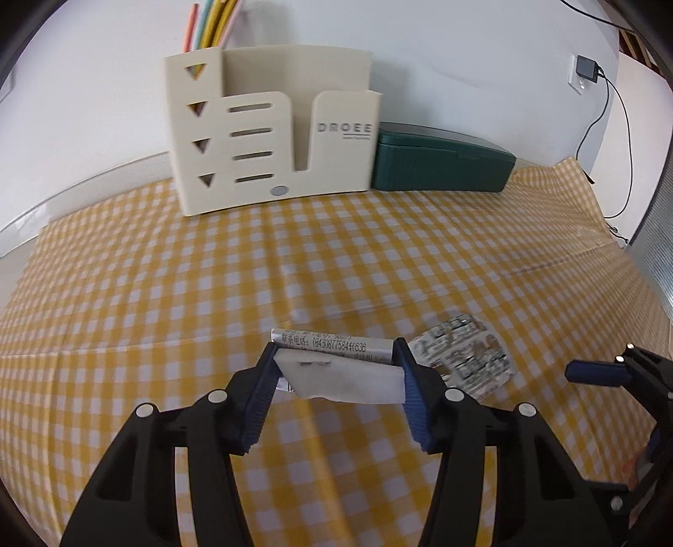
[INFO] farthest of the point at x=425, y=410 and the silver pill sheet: The silver pill sheet.
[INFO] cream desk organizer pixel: x=274, y=139
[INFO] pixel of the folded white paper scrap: x=340, y=376
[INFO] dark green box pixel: x=442, y=162
